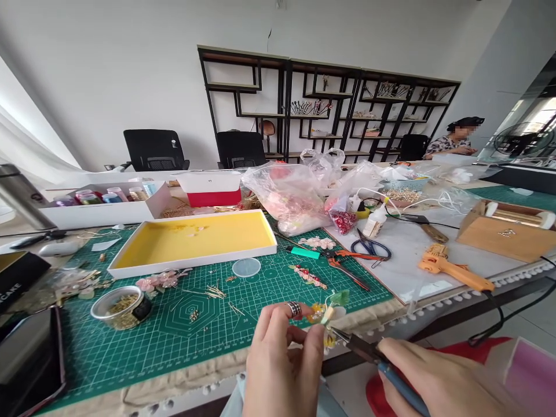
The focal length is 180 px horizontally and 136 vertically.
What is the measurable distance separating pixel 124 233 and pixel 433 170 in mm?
1335

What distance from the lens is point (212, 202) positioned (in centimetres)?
66.9

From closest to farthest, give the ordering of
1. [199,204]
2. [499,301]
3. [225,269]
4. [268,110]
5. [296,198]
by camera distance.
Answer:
[225,269] → [296,198] → [199,204] → [499,301] → [268,110]

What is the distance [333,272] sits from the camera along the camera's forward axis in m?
0.38

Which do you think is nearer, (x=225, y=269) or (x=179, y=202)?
(x=225, y=269)

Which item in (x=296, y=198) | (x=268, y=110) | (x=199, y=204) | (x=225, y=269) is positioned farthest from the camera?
(x=268, y=110)

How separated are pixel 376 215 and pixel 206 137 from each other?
1.89 m

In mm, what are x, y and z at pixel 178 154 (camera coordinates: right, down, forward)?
(-995, -725, 1882)

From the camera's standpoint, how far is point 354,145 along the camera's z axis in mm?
2793

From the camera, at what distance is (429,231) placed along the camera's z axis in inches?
19.81

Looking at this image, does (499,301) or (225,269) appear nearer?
(225,269)

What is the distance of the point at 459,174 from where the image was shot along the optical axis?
995mm

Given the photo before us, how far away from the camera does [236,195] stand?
26.78 inches

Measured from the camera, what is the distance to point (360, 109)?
232.1cm

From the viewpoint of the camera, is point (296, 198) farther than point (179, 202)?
No

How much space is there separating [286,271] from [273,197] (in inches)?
9.25

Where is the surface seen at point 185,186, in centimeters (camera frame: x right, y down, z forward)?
(-26.8, -8.4, 54.5)

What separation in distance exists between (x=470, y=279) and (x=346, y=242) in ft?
0.79

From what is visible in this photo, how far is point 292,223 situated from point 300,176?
180 millimetres

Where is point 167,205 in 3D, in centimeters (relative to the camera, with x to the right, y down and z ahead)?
(-40.4, -1.2, 68.7)

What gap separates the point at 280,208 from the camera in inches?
18.73

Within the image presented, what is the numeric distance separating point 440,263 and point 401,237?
13.1 centimetres

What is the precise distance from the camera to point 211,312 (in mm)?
302
